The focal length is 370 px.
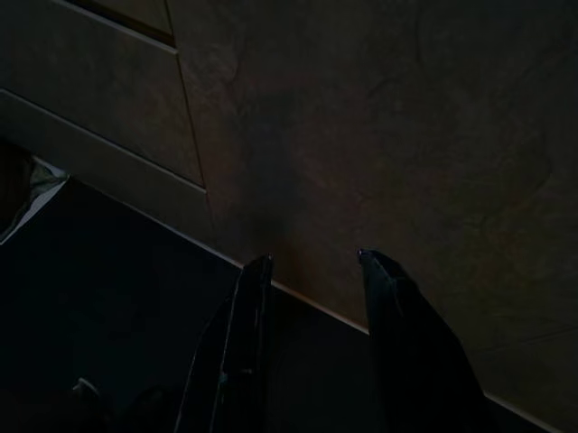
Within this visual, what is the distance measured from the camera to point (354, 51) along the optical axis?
17.3cm

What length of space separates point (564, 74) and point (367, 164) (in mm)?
109

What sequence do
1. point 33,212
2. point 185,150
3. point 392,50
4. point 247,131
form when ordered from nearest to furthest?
point 392,50 < point 247,131 < point 185,150 < point 33,212

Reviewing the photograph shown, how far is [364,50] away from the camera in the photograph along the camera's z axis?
6.68 inches

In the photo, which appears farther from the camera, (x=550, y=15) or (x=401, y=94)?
(x=401, y=94)

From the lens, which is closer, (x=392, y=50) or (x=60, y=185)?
(x=392, y=50)

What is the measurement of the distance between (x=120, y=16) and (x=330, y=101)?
170mm

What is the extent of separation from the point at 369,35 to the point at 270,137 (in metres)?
0.110

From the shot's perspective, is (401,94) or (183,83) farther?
(183,83)

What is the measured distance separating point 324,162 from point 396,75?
3.40 inches

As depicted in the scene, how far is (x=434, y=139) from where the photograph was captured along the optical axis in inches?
7.38

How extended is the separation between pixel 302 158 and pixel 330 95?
0.064 m

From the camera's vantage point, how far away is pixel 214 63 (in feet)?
0.763

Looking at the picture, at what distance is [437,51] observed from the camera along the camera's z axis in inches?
6.02

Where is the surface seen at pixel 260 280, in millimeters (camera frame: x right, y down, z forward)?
(-7, 16, 87)

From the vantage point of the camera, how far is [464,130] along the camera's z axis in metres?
0.175

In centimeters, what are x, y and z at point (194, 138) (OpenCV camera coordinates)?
(-8.3, -6.4, 31.9)

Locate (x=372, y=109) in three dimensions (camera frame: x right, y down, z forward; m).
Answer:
(0.043, -0.054, 0.193)

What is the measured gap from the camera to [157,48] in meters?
0.256

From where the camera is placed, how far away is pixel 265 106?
23.6 cm

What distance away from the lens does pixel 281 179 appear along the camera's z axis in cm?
29.3

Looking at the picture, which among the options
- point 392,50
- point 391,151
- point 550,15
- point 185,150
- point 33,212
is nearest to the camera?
point 550,15

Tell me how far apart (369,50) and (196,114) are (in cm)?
16.3
